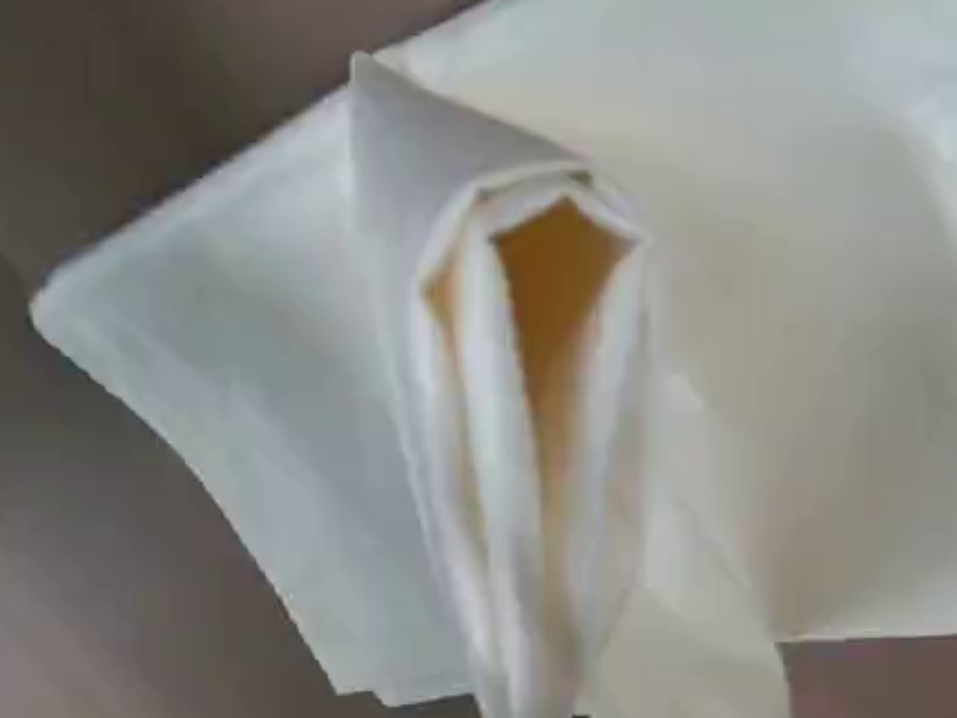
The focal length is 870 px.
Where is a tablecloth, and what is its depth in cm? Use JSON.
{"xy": [886, 357], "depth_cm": 26.6}
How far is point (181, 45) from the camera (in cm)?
28.9
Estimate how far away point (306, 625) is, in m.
0.417
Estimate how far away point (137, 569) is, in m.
0.443
